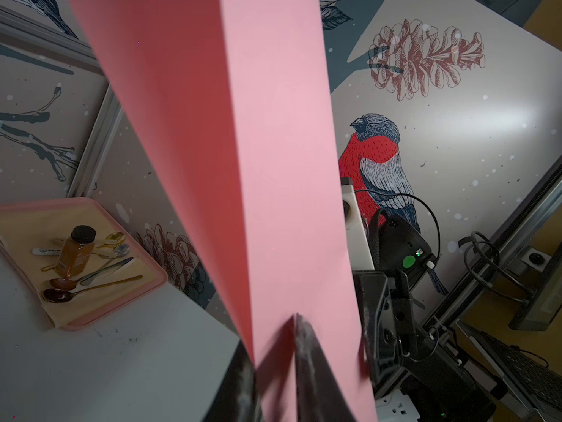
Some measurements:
Query: How would the gripper need to translate, in its own coordinates, for its tips to touch the paper at (258, 128)? I need it in cm.
Result: Left 0.5 centimetres; up 7.0 centimetres; forward 0.8 centimetres
